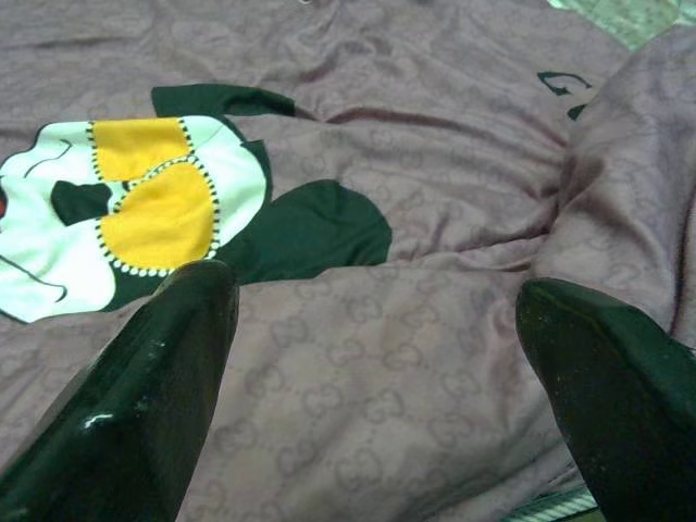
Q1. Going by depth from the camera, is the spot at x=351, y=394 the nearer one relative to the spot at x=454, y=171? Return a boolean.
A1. true

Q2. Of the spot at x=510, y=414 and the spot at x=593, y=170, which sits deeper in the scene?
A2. the spot at x=593, y=170

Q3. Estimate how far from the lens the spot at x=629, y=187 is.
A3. about 208mm

